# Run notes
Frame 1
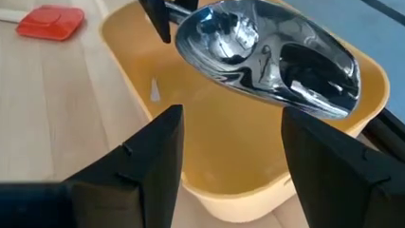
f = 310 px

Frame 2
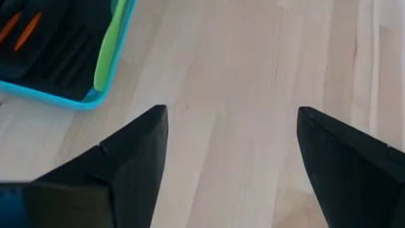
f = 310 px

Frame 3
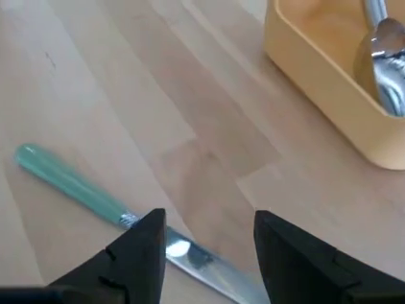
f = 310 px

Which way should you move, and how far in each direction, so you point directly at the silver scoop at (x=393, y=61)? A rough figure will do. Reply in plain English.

You point straight at the silver scoop at (x=393, y=61) after moving 16 centimeters right and 5 centimeters up.

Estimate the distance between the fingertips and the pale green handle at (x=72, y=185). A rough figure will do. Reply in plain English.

Right now, the pale green handle at (x=72, y=185) is 14 centimeters from the gripper tips.

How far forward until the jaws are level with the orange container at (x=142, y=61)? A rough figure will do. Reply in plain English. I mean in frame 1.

Ignoring sideways offset, the orange container at (x=142, y=61) is ahead of the fingertips along the gripper's pointing direction by 20 centimeters.

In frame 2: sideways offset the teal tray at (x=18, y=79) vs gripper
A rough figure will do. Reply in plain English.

In the left-right direction, the teal tray at (x=18, y=79) is displaced from the claw by 18 centimeters left.

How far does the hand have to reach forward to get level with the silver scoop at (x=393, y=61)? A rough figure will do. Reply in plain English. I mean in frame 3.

Looking down the gripper's axis, the fingertips are behind the silver scoop at (x=393, y=61) by 17 centimeters.

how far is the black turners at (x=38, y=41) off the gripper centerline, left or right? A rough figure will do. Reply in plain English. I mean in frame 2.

The sideways correction needed to align the end effector with the black turners at (x=38, y=41) is 17 centimeters left.

